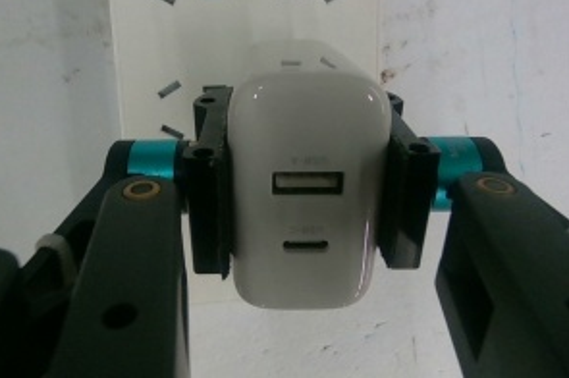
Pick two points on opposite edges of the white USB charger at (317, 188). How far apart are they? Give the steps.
Actual span: about 3.1 cm
Endpoints: (234, 188), (379, 188)
Apparent span = 379 - 234 = 145 px
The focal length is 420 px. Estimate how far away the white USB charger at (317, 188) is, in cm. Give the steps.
Depth = focal length * actual span / apparent span = 420 * 3.1 / 145 = 9.0 cm
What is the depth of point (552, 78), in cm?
18.2
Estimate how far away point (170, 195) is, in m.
0.075
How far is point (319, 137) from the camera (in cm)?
8.4
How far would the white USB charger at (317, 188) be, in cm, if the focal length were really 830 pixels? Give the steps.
Depth = focal length * actual span / apparent span = 830 * 3.1 / 145 = 17.7 cm
